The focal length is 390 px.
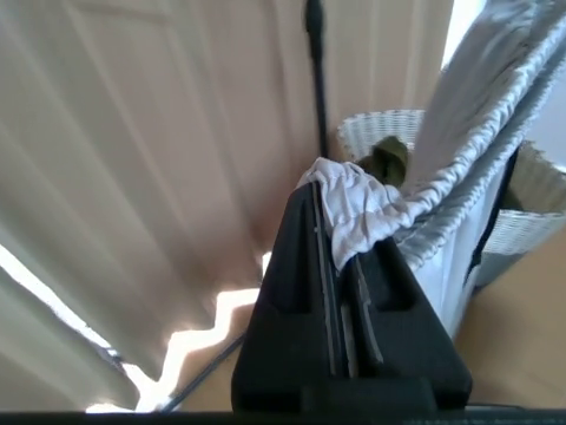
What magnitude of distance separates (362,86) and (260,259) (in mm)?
578

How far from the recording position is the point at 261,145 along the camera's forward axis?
0.929 m

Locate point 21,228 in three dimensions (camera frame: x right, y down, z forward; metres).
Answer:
(-0.408, 0.025, 0.615)

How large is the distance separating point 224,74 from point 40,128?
1.110ft

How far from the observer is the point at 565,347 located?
101.1cm

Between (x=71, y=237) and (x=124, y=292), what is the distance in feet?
0.653

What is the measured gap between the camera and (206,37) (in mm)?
698

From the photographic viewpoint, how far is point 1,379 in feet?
2.507

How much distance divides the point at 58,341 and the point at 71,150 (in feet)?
1.251

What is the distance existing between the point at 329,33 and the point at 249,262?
63.0 centimetres

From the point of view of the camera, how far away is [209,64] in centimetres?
72.7

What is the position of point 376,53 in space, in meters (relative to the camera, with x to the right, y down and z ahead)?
(0.261, -0.442, 1.056)

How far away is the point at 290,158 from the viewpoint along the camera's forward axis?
101.7 cm

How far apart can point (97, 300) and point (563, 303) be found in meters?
1.237

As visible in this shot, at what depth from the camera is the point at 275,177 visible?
101.8 cm

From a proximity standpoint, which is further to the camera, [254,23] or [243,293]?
[243,293]

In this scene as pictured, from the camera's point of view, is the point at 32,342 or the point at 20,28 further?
the point at 32,342

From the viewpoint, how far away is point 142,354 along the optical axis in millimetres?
954

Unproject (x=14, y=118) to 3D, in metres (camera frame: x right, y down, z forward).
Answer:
(-0.387, -0.136, 0.569)

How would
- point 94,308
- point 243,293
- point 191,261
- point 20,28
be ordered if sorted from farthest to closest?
point 243,293 → point 191,261 → point 94,308 → point 20,28

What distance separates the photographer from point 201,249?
3.154 feet

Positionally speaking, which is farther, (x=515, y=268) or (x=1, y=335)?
(x=515, y=268)

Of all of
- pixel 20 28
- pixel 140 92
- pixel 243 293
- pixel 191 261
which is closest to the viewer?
pixel 20 28
